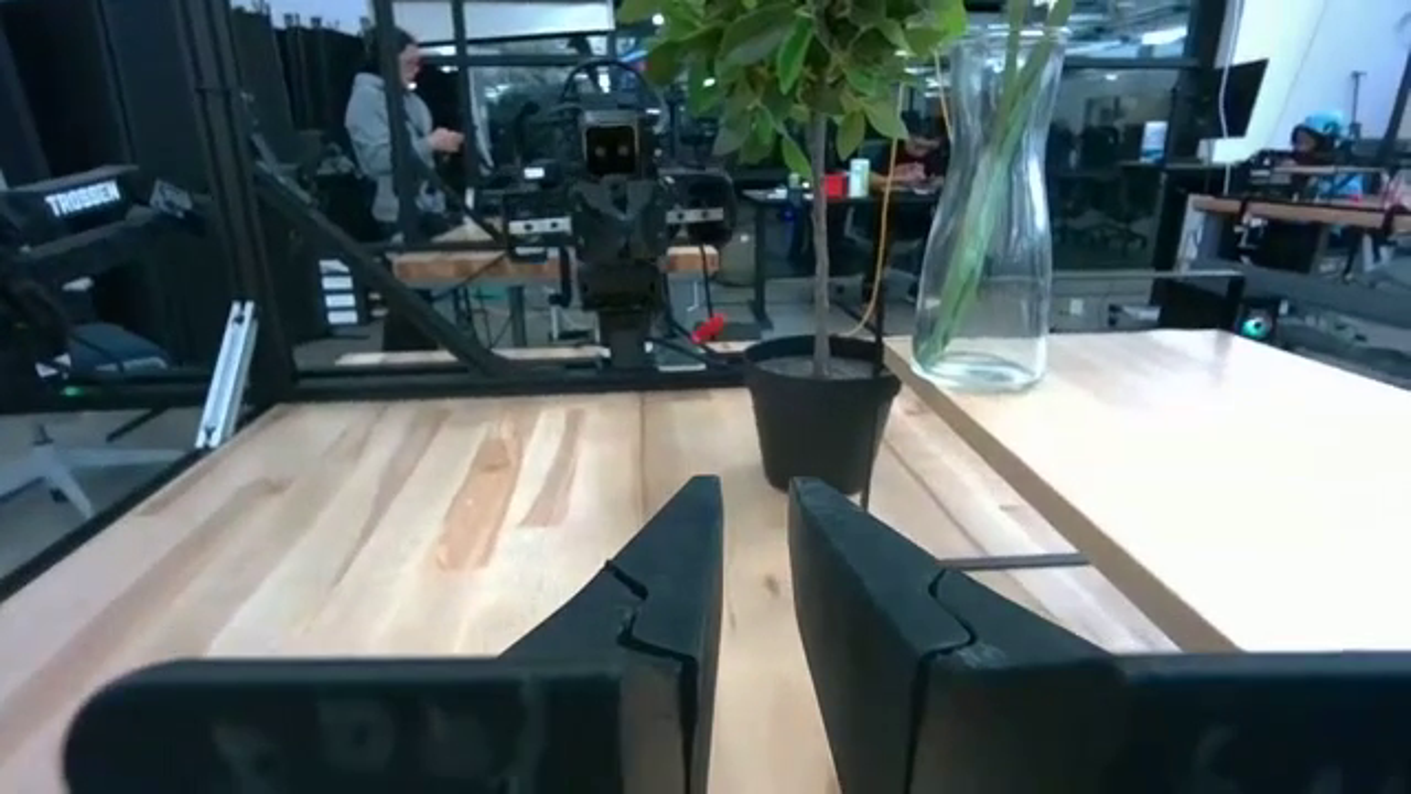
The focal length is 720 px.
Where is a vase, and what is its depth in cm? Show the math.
Location: (986, 272)
Edge pixels: (941, 204), (1048, 212)
Span in the image = sqrt((1048 - 941)^2 + (212 - 204)^2) = 107 px
True span ≈ 4.4 cm
Distance from the camera = focal length * true span / span in the image = 720 * 4.4 / 107 = 29.6 cm
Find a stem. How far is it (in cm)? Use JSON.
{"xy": [821, 120], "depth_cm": 41.8}
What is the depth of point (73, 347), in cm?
73.9
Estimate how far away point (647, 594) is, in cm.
6.9
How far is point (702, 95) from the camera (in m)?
0.447
